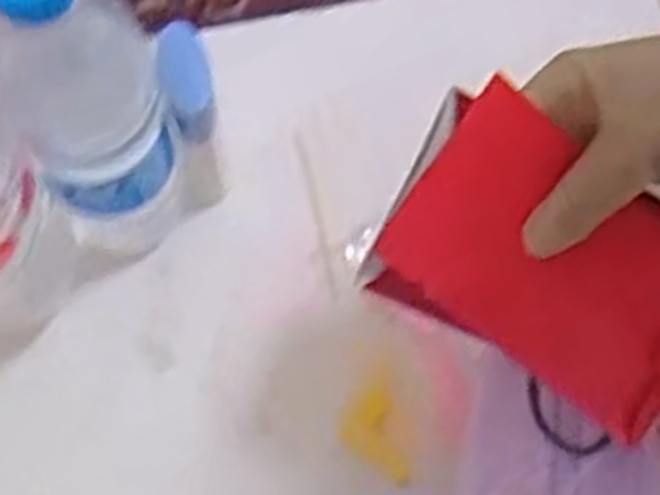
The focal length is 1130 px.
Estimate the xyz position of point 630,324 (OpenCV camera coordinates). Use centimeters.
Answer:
(12.7, 3.2, 47.6)

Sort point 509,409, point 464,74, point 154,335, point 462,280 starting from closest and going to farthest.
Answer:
point 462,280 → point 509,409 → point 154,335 → point 464,74

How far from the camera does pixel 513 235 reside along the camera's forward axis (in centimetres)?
44.5

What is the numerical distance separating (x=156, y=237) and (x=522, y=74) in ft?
0.72

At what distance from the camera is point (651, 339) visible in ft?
1.57

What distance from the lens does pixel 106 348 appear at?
21.75 inches

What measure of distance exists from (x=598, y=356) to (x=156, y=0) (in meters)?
0.63

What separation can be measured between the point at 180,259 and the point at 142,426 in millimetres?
87

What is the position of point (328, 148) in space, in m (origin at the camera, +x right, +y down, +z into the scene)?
(-0.001, -0.053, 0.598)

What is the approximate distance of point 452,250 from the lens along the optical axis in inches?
17.31

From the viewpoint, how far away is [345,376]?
556mm

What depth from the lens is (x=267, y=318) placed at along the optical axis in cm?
56.7

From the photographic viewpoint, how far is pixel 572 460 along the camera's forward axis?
50.3cm

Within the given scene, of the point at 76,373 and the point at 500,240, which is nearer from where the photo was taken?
the point at 500,240

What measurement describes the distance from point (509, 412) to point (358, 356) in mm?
87

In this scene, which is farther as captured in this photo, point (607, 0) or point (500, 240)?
point (607, 0)

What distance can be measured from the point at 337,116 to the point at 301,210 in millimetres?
57

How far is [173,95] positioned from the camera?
0.50 meters

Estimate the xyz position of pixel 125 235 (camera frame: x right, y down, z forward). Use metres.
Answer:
(-0.103, -0.006, 0.571)

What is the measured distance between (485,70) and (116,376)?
0.849ft

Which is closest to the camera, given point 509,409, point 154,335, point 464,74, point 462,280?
point 462,280

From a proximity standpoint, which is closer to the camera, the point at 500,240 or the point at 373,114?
the point at 500,240

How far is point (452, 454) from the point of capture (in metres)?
0.54
